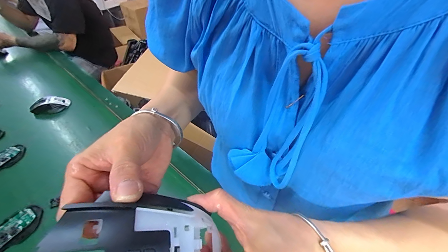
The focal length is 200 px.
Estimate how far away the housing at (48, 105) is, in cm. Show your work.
Opposite edges: (30, 106), (71, 104)
Physical size ≈ 14.3 cm
Size in the image = √((71 − 30)² + (106 − 104)²) = 41 px
Distance = focal length × physical size / size in the image = 200 × 14.3 / 41 = 69.8 cm
